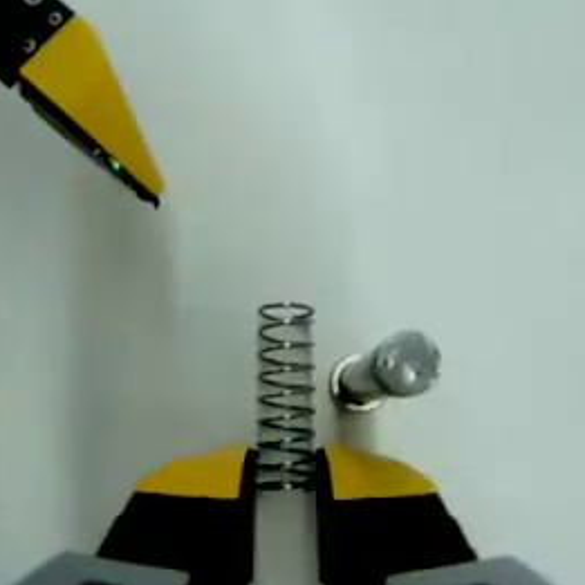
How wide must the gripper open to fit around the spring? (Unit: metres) about 0.015 m
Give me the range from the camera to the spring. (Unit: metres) about 0.132 m
